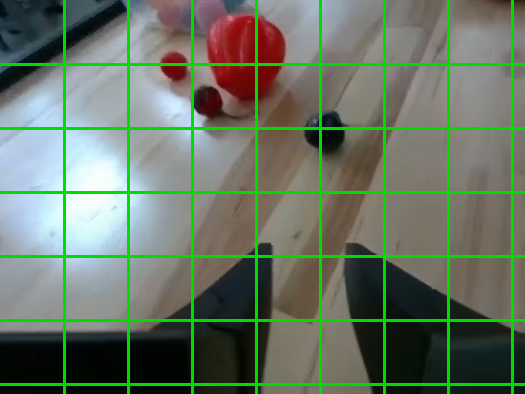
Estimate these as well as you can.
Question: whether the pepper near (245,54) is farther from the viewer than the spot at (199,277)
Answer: Yes

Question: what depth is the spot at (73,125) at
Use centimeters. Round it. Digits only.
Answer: 31

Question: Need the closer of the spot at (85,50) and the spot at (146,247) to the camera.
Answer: spot at (146,247)

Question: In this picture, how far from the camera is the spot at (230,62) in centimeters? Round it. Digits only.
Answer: 25

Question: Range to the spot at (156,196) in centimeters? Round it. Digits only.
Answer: 23

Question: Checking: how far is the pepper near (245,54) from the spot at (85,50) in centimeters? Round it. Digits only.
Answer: 28

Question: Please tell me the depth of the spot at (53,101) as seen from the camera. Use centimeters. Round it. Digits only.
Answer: 36

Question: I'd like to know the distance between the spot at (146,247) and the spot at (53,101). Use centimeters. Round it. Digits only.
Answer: 24

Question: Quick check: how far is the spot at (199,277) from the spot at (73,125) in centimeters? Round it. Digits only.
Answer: 21

